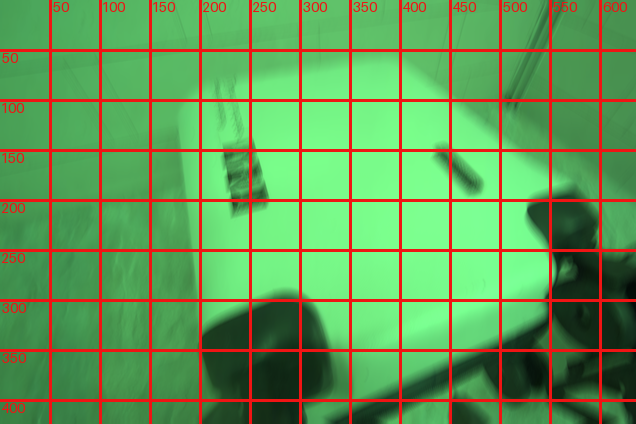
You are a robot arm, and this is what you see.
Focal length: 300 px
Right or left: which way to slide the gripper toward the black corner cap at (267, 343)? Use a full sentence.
Aligning the TCP with the black corner cap at (267, 343) requires a shift to the left.
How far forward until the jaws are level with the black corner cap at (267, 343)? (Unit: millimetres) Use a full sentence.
Along the gripper's pointing direction, the black corner cap at (267, 343) lies ahead of the fingertips by 54 mm.
